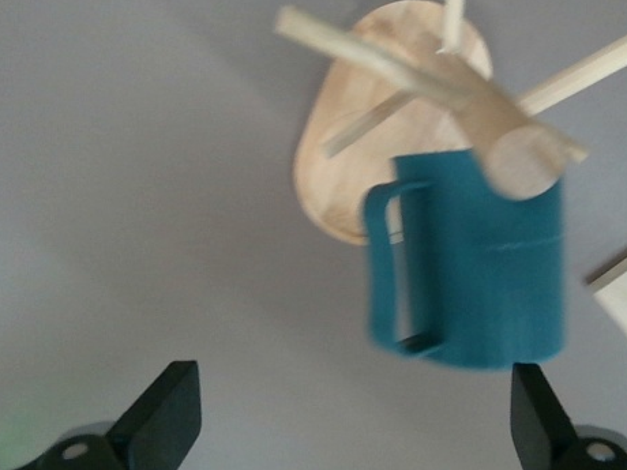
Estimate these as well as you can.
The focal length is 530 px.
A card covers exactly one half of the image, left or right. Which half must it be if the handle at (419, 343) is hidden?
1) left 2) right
2) right
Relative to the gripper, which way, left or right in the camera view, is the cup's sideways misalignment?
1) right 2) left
1) right
